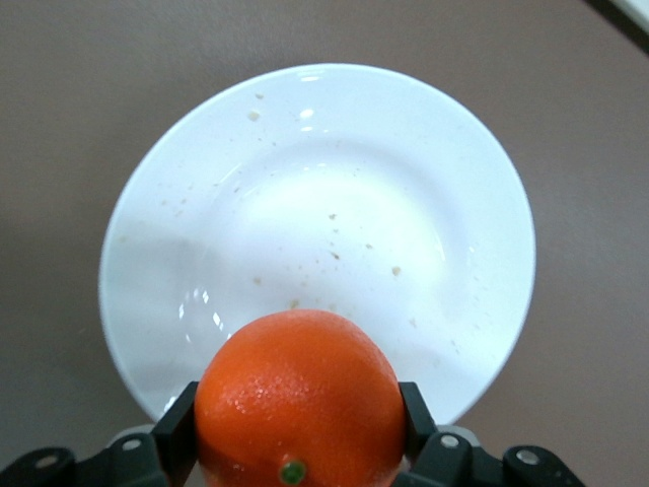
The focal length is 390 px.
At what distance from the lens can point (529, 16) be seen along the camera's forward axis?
22.0 centimetres

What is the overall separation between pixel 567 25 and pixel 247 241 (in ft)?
0.725

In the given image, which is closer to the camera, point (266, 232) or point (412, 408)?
point (412, 408)

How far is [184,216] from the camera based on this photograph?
0.627 ft

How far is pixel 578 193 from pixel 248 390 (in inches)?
9.88

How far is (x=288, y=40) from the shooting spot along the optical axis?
0.199m

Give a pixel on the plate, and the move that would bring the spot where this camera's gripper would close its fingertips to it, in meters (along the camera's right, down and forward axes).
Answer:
(315, 203), offset (0.004, -0.086, 0.050)

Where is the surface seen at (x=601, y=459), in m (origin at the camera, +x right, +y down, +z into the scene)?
(0.225, 0.173, 0.320)

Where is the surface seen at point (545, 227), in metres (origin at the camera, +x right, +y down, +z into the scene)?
(0.146, -0.014, 0.262)

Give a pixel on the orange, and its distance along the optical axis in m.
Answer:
(296, 401), 0.114 m

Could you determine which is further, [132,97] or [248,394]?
[132,97]

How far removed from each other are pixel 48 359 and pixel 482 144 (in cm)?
26.3

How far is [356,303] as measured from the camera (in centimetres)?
23.1

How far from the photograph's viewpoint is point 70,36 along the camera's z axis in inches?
7.11

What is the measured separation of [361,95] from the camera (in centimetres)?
18.3

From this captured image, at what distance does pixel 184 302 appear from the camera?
206mm

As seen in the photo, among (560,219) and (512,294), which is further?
(560,219)

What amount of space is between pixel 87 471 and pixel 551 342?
294 millimetres

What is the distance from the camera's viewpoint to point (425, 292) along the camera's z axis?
0.761 ft
